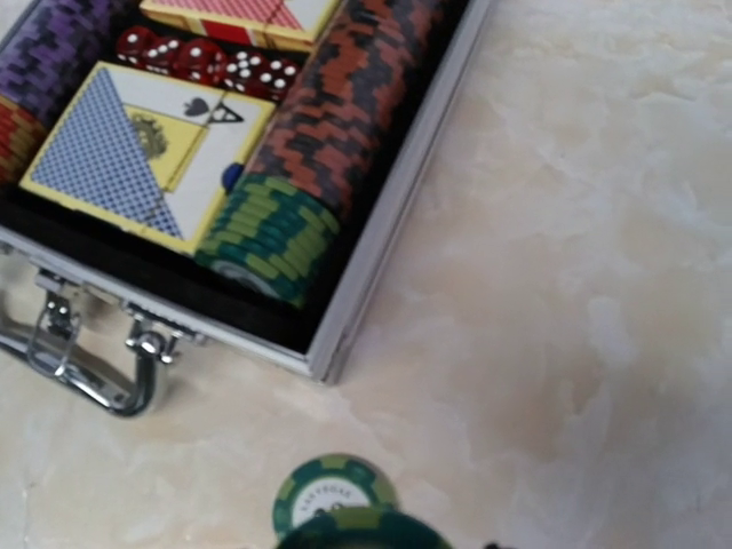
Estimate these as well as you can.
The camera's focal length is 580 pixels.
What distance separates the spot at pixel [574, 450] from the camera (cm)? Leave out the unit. 17.9
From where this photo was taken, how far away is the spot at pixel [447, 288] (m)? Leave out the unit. 0.203
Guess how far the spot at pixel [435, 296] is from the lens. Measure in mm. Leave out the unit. 203
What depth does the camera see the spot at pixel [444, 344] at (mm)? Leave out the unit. 197
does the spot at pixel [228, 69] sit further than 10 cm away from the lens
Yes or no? Yes.
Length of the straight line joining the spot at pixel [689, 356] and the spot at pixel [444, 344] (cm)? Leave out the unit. 8.5
